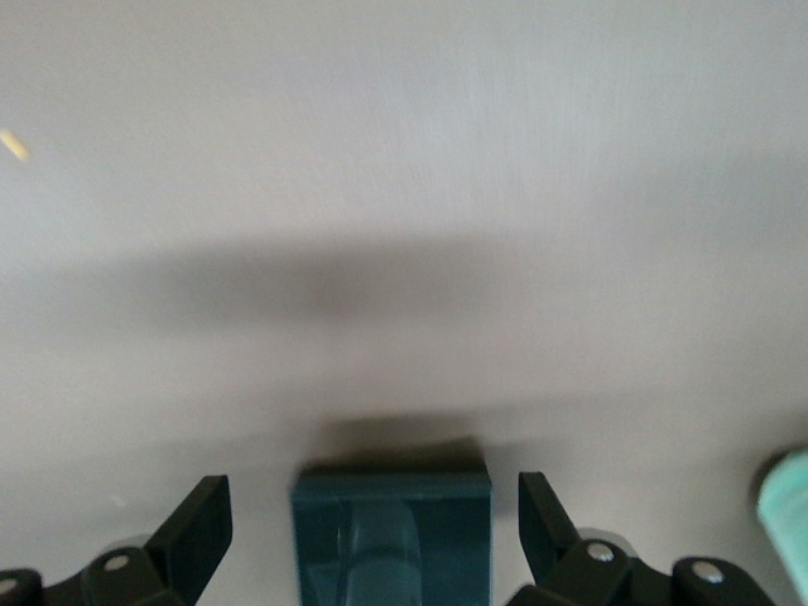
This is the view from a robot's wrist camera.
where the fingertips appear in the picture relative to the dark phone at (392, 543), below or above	Above.
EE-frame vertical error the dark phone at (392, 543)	16mm down.
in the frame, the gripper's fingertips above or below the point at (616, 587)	Above.
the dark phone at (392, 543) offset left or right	6mm right.
